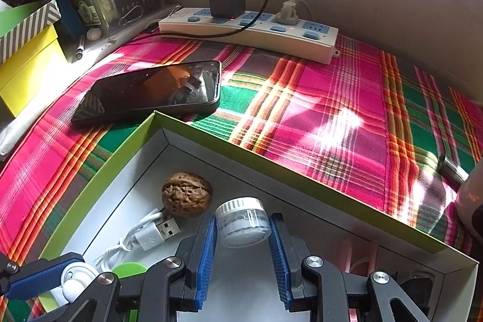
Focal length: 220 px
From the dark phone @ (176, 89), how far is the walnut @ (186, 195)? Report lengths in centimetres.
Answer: About 11.7 cm
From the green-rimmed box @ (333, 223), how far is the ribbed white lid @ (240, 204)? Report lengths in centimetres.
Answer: About 6.0 cm
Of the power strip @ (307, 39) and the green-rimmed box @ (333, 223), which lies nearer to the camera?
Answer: The green-rimmed box
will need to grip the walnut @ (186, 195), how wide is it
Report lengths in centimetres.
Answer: About 2.9 cm
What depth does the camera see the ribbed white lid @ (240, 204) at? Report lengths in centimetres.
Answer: About 10.9 cm
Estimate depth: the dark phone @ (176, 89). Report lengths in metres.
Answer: About 0.193 m
